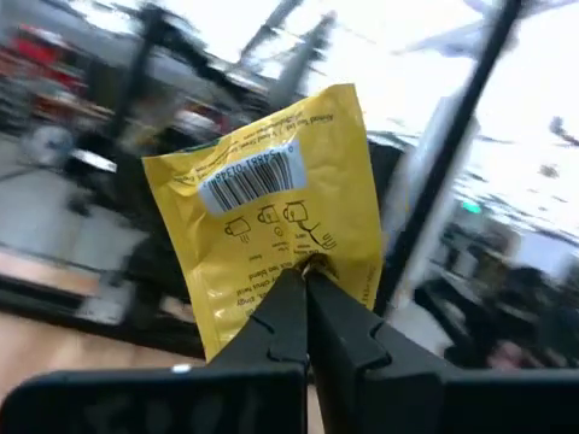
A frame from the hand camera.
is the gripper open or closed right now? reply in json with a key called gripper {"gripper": "closed"}
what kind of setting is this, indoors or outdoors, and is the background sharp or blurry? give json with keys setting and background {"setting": "indoors", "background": "blurry"}
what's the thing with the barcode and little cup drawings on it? it's a yellow sachet, probably for a tea bag.
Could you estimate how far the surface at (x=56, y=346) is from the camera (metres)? 0.484 m
